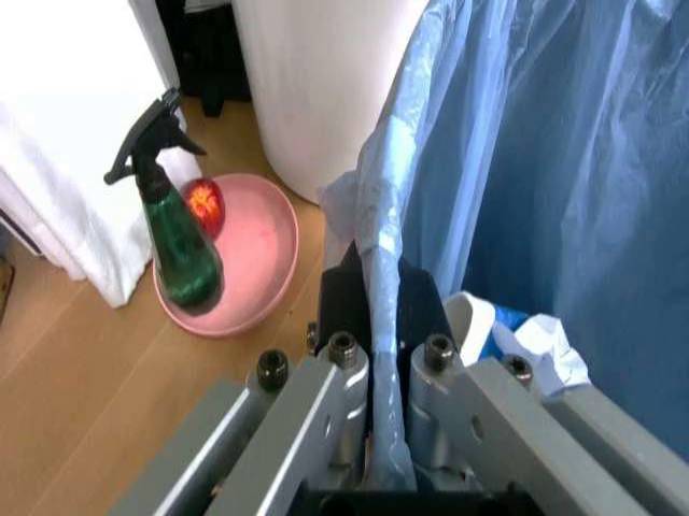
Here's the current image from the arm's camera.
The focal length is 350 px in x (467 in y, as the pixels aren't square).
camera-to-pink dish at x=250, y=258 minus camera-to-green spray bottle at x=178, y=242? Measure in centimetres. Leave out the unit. 10.6
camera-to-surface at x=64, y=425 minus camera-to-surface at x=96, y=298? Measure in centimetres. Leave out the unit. -6.8
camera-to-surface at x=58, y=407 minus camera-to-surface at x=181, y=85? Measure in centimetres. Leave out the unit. -22.2
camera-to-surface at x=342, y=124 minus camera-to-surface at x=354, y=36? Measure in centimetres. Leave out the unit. 8.0
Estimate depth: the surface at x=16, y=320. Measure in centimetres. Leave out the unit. 48.2
